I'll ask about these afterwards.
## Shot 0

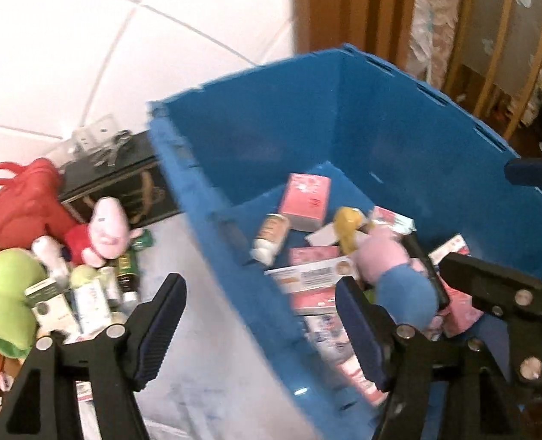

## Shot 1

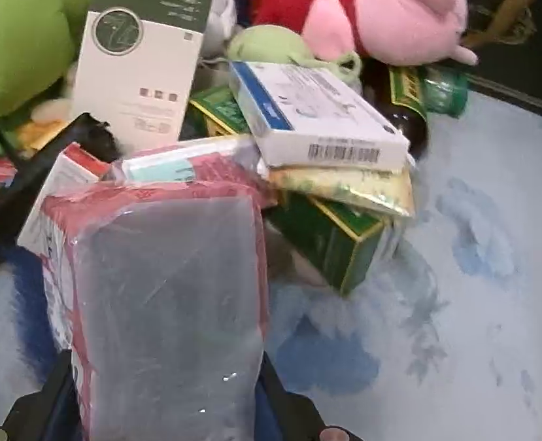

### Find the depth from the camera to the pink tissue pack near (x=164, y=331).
About 3.5 inches.

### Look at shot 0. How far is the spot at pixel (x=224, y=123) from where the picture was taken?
Maybe 16.9 inches.

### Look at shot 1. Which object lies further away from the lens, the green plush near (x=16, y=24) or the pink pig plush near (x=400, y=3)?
Looks like the pink pig plush.

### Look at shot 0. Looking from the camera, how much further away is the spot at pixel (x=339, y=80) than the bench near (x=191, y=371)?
Roughly 3.6 inches.

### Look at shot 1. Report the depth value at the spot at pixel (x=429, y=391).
It's 7.6 inches away.

